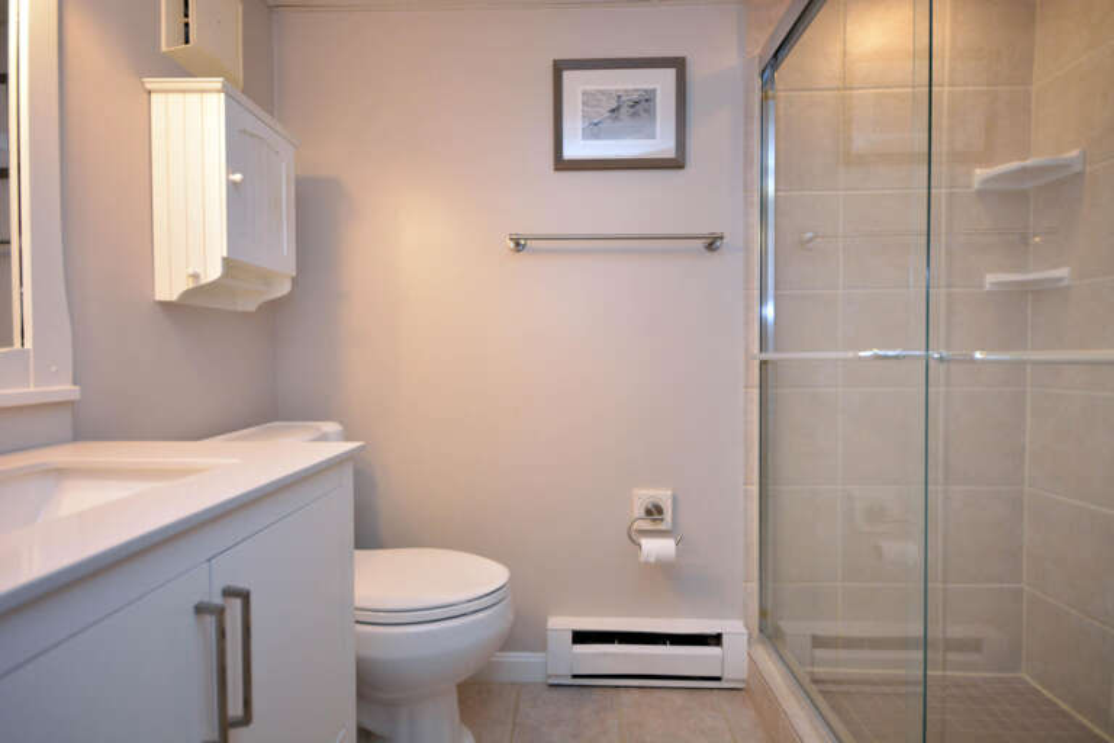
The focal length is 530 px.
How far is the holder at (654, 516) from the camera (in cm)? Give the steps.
Endpoints: (645, 506), (678, 546)
Real size ≈ 15.9 cm
Apparent size = √((678 - 645)² + (546 - 506)²) = 52 px
Distance from the camera = focal length × real size / apparent size = 530 × 15.9 / 52 = 162.1 cm
